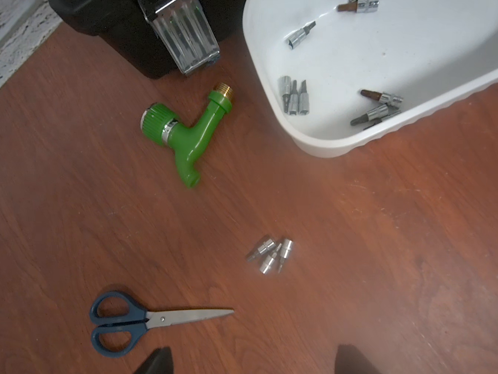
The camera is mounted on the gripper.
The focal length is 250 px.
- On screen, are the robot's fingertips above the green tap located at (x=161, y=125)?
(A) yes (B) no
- B
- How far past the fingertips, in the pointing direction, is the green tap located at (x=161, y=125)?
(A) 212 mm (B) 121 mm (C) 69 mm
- A
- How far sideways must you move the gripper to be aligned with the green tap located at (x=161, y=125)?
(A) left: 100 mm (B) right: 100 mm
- A
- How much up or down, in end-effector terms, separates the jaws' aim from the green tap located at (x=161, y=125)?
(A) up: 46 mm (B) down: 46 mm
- A
